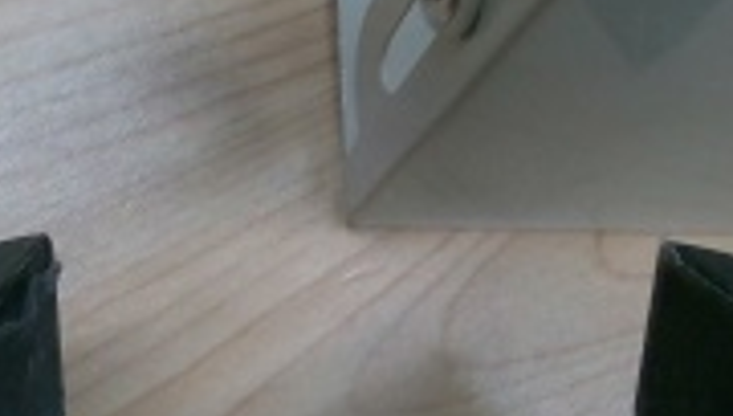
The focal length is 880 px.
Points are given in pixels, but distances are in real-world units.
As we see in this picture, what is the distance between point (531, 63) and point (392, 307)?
5.6 cm

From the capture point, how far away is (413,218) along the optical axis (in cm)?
12.6

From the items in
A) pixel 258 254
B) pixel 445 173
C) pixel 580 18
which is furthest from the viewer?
pixel 258 254

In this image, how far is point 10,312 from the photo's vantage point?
3.09 inches

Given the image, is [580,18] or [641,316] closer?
[580,18]

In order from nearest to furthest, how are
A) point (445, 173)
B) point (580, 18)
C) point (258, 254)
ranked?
1. point (580, 18)
2. point (445, 173)
3. point (258, 254)

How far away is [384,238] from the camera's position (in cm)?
12.9

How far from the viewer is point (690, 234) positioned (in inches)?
5.26

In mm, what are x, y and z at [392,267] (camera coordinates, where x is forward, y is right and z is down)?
(128, 3, 9)

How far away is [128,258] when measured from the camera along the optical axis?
4.56 inches

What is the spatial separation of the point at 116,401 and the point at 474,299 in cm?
5.3

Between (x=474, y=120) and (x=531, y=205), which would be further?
(x=531, y=205)

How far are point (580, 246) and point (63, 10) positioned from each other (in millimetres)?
84

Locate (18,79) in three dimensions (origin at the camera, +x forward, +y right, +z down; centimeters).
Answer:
(11.9, -4.9, -1.8)

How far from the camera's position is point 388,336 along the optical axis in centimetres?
12.4

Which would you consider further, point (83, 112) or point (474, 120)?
point (83, 112)

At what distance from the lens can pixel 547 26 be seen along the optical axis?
0.072 m

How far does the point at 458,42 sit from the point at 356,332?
0.054 meters

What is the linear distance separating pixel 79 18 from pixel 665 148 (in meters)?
0.080

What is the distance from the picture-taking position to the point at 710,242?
0.441ft

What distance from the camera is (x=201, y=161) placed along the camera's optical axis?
12.4cm

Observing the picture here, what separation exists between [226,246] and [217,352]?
0.015 m

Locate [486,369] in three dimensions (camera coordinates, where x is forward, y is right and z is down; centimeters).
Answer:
(12.7, 1.7, 2.3)
